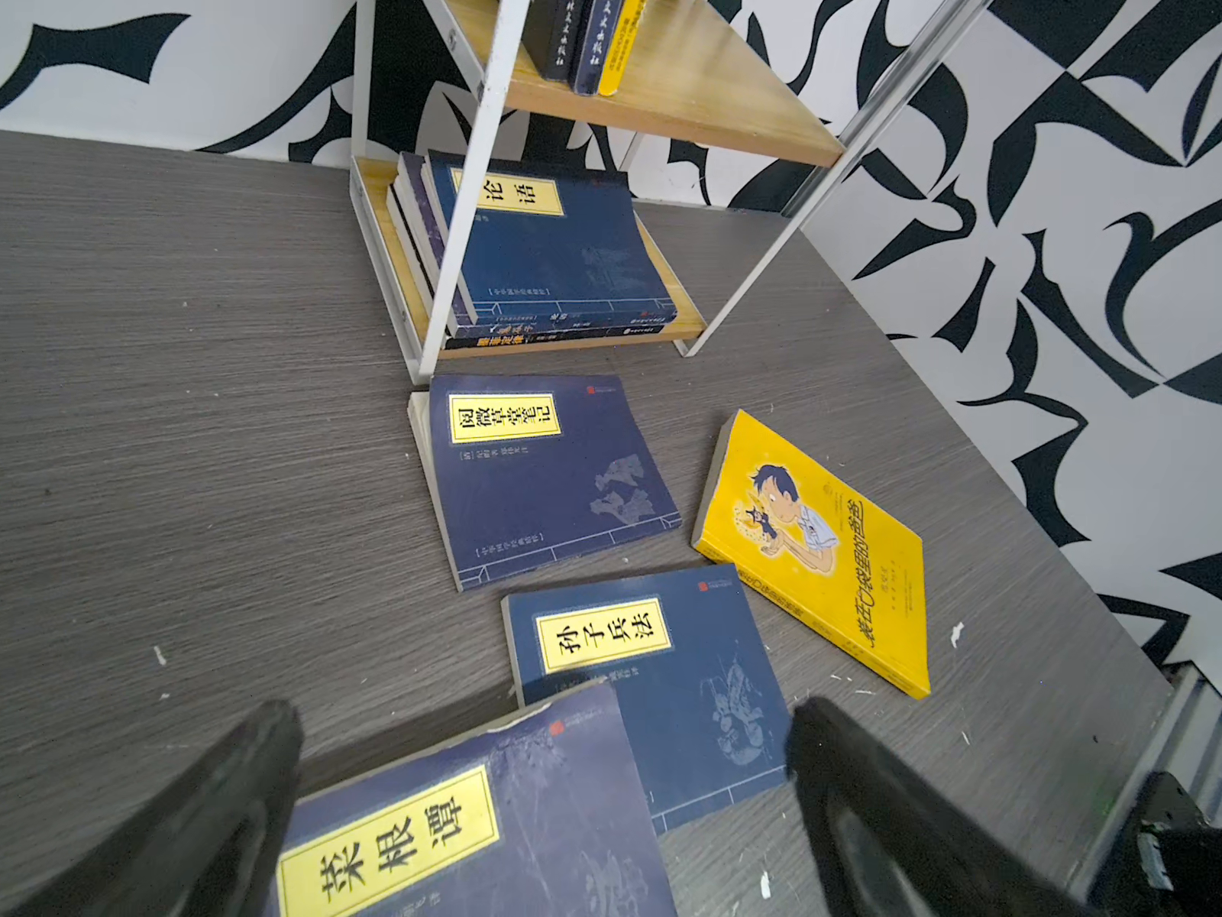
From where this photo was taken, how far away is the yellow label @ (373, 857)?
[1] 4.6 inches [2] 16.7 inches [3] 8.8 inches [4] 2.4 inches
3
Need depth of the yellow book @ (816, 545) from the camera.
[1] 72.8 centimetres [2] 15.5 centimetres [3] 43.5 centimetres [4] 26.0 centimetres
3
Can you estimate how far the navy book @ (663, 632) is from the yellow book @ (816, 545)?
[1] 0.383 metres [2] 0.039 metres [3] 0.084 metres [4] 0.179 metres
4
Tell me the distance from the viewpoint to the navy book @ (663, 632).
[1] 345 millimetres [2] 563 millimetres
1
